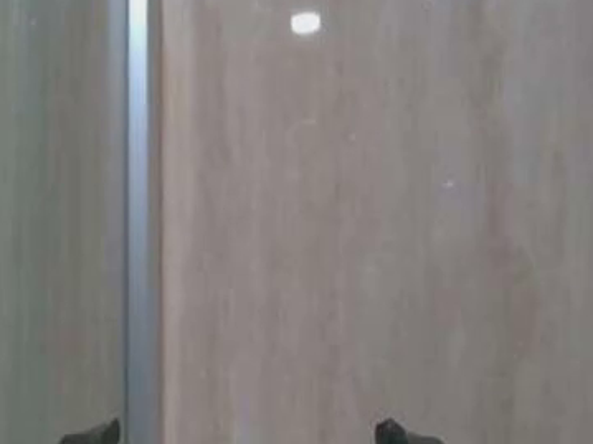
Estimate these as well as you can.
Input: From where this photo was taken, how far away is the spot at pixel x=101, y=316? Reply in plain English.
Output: Judging by eye, the spot at pixel x=101, y=316 is 534 millimeters from the camera.
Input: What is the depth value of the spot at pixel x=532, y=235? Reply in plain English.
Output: The spot at pixel x=532, y=235 appears at a camera distance of 565 millimeters.
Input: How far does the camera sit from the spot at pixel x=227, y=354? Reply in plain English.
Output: The distance between the camera and the spot at pixel x=227, y=354 comes out to 576 millimeters.
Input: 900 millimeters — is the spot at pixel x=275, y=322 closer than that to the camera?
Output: Yes
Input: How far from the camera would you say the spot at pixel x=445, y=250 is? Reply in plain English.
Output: Along the camera's viewing axis, the spot at pixel x=445, y=250 is 570 millimeters out.
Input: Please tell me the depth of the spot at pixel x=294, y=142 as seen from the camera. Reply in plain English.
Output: From the viewpoint of this photo, the spot at pixel x=294, y=142 is 599 millimeters away.
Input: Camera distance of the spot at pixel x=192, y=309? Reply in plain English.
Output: The spot at pixel x=192, y=309 sits 587 millimeters from the camera.
